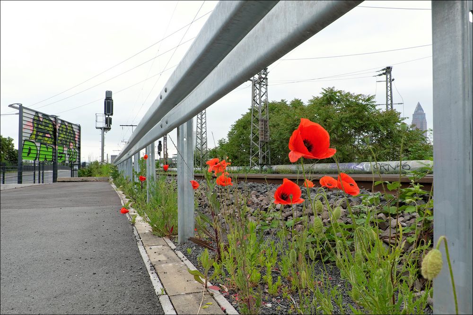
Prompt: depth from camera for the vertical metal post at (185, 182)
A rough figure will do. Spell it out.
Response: two hundred thirty-two centimetres

